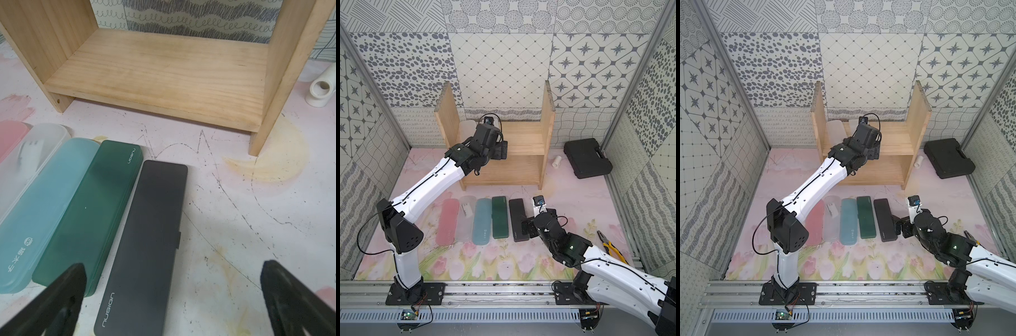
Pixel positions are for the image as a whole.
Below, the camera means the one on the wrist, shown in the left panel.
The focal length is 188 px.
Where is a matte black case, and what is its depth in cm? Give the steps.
Location: (149, 227)
Edge pixels: (118, 246), (175, 256)
Span in pixels = √((175 − 118)² + (256 − 246)²) = 58 px
True span ≈ 6.8 cm
Depth = focal length × true span ÷ span in pixels = 188 × 6.8 ÷ 58 = 22.0 cm
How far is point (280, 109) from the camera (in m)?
0.228
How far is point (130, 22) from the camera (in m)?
0.547
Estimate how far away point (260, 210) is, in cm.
26.1
